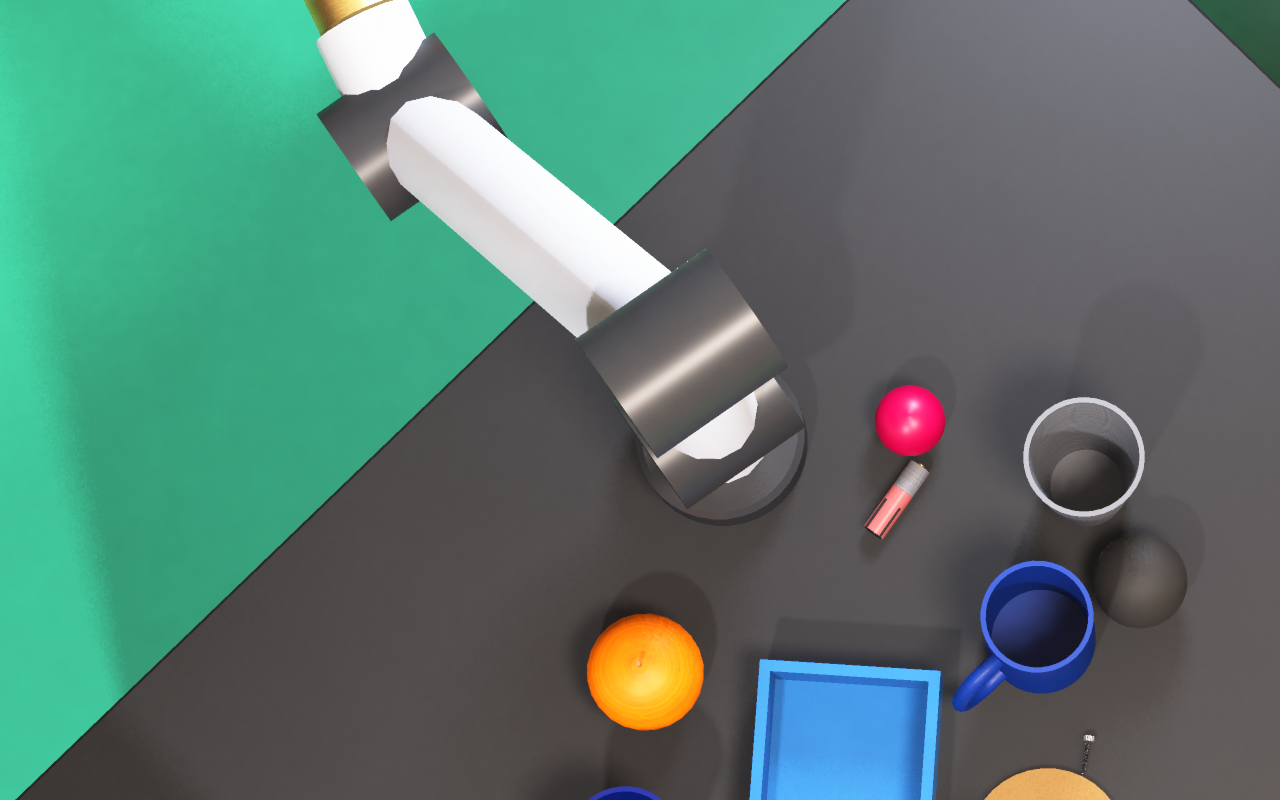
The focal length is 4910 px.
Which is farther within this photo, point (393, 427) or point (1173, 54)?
point (393, 427)

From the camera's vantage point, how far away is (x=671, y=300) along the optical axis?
2.59 m

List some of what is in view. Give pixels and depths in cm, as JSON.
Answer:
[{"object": "ball", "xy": [1140, 581], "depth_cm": 291.0}, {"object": "mug", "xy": [1032, 633], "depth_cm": 296.4}]

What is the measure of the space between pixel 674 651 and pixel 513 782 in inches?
5.49

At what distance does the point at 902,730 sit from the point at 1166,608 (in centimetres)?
17.7

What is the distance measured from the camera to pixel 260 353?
3.95 metres

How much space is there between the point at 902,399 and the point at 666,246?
0.607ft

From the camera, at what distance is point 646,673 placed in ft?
9.59

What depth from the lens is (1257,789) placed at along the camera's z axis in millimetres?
2938

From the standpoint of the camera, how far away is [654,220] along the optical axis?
303.6 cm

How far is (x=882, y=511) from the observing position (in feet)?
9.76

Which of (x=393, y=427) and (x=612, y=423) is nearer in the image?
(x=612, y=423)

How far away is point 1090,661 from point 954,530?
0.12 metres

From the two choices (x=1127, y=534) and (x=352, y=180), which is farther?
(x=352, y=180)

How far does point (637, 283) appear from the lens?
2.63 meters

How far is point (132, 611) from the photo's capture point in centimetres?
392.1

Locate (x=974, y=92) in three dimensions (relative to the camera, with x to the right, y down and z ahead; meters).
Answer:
(0.206, -0.190, 3.029)

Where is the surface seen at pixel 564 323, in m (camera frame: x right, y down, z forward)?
(-0.041, -0.042, 2.691)
